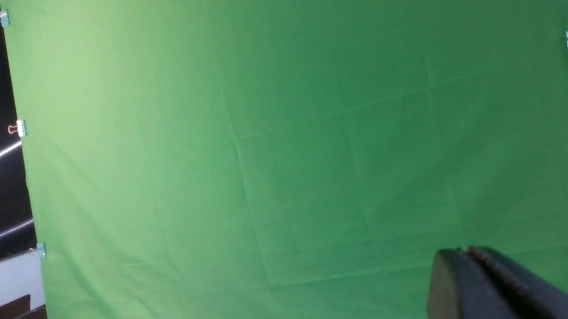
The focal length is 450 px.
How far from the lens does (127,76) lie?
0.83 metres

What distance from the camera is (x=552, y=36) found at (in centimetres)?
59.4

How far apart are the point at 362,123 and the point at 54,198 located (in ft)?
2.09

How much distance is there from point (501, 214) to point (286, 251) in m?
0.33

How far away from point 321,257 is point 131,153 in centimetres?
39.8

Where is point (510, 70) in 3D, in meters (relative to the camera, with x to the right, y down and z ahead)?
(0.308, -0.122, 0.614)

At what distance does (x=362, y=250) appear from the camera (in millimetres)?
699

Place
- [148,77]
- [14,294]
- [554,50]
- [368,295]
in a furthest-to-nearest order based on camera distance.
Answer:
[14,294] > [148,77] > [368,295] > [554,50]

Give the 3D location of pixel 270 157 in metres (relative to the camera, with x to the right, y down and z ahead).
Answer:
(-0.022, -0.004, 0.745)

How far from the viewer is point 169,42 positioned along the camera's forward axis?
798 millimetres

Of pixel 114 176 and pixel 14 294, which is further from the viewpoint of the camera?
pixel 14 294

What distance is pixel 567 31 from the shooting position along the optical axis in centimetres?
58.7

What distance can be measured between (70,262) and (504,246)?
2.594 ft

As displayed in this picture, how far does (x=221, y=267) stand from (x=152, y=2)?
0.48 metres

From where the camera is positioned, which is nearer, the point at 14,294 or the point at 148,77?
the point at 148,77

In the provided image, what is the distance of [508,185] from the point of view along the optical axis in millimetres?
624

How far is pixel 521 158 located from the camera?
616 mm

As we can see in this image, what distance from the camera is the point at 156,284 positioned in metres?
0.84

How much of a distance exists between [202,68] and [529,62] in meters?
0.50

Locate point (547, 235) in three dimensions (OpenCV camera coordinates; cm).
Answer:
(35.9, 10.4, 61.1)

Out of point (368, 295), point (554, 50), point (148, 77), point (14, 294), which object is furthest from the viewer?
point (14, 294)

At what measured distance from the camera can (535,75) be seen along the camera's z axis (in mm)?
603

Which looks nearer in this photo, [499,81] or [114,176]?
[499,81]
